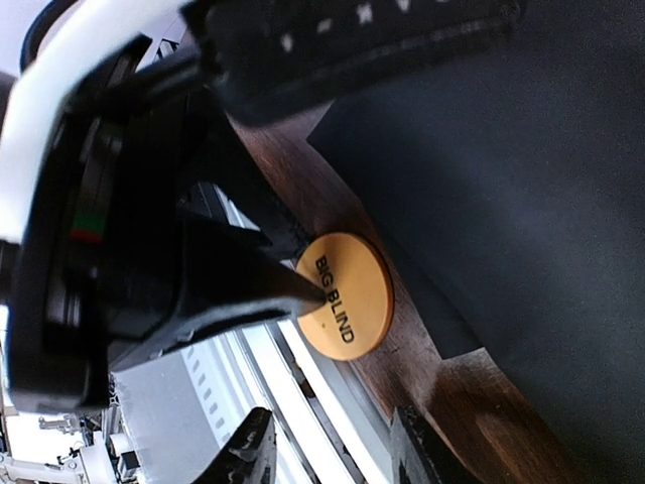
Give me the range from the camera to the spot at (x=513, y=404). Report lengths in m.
0.082 m
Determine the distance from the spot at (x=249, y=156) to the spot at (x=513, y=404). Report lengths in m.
0.111 m
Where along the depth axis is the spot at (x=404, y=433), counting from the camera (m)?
0.082 m
